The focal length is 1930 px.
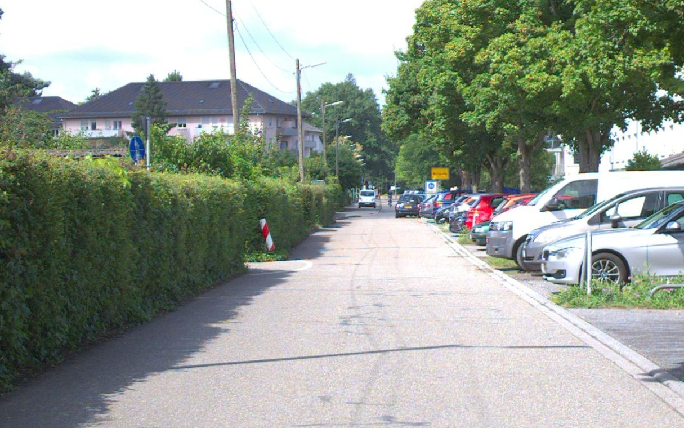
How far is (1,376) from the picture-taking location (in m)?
13.7

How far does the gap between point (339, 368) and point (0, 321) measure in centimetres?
343

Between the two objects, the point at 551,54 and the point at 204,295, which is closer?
the point at 204,295

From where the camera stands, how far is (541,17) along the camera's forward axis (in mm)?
38118

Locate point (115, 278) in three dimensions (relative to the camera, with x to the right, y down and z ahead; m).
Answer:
(-2.14, 0.60, 18.26)

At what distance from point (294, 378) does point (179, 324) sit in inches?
250

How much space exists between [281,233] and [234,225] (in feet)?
44.0

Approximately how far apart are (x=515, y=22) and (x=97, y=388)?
85.6ft

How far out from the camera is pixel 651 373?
1574 centimetres

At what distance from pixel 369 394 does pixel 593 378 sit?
212 centimetres

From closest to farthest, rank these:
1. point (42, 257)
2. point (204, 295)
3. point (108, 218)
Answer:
point (42, 257)
point (108, 218)
point (204, 295)

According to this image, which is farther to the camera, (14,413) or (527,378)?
(527,378)

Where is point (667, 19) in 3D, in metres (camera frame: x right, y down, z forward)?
(4.13, -2.45, 24.31)

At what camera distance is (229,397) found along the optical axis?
13.5m

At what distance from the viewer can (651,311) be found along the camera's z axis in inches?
946

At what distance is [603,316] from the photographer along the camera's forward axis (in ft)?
74.6

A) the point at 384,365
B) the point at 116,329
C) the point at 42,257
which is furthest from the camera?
the point at 116,329

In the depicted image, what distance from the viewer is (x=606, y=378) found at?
15.1m

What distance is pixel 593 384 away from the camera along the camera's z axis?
14.7 metres

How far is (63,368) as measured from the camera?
15555 mm

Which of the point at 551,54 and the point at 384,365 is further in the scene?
the point at 551,54

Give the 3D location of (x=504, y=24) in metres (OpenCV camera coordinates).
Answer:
(3.32, -3.86, 39.46)

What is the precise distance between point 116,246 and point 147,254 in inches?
109
